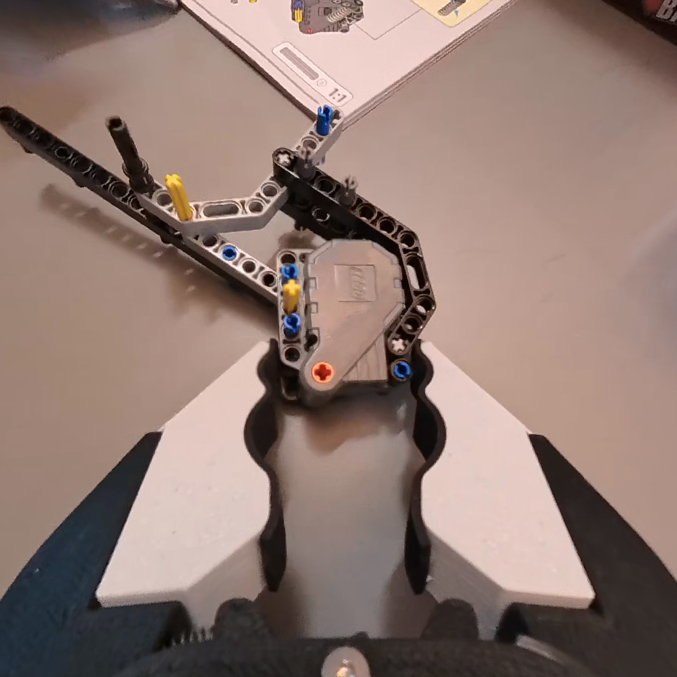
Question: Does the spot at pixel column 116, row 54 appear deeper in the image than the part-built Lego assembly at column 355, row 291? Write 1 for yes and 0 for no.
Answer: 1

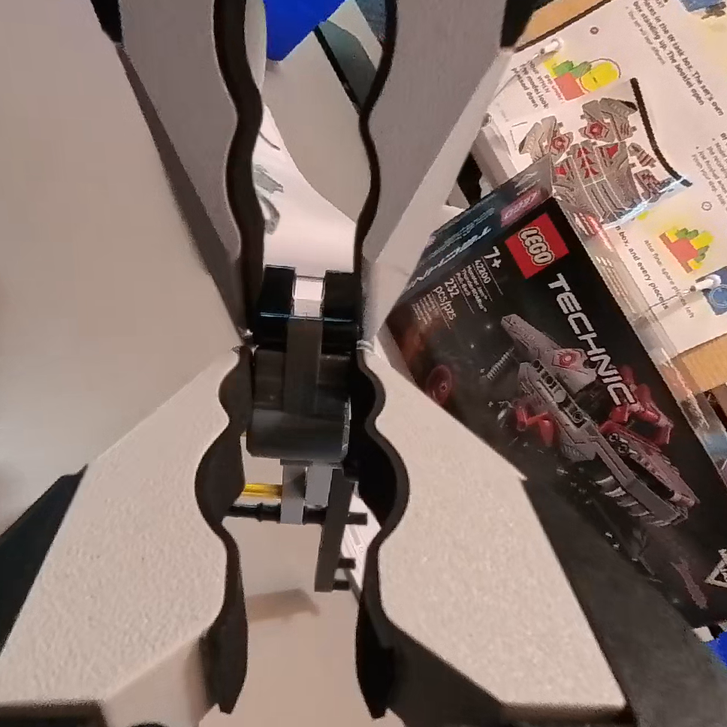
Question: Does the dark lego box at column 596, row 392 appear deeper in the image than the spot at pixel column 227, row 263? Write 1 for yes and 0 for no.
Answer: 1

